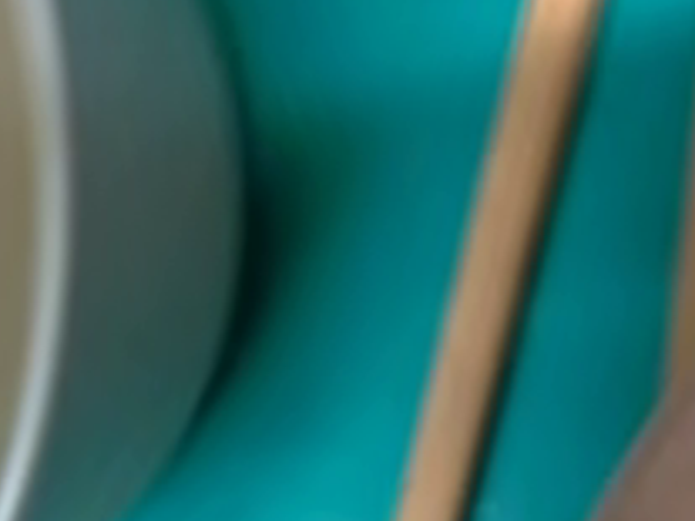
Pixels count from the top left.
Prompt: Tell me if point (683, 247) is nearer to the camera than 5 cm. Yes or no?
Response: no

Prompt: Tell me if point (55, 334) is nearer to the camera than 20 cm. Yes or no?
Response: yes

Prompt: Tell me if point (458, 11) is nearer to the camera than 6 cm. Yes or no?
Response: no

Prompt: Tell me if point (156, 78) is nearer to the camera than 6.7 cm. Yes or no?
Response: no

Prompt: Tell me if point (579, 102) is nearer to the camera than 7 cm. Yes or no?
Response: no

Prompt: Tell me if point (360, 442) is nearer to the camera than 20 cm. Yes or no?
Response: yes

